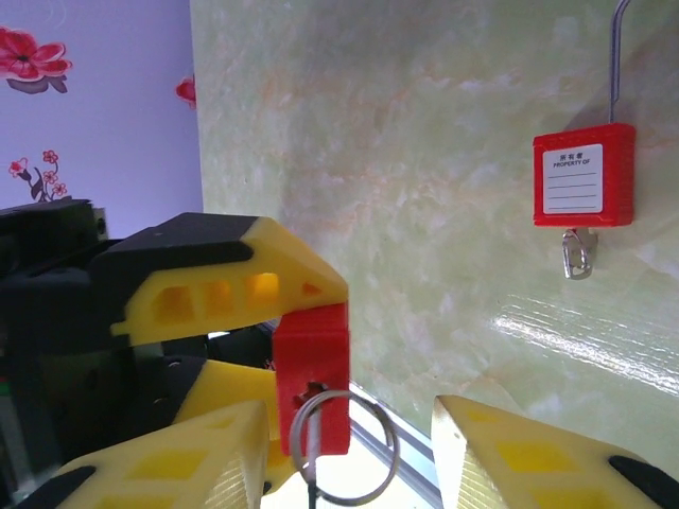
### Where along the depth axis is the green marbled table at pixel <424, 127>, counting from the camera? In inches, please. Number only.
11.3

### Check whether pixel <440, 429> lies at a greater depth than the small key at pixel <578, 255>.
no

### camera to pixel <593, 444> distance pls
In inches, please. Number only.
2.6

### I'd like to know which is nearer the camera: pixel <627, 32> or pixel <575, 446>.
pixel <575, 446>

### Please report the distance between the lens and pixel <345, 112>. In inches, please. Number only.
13.9

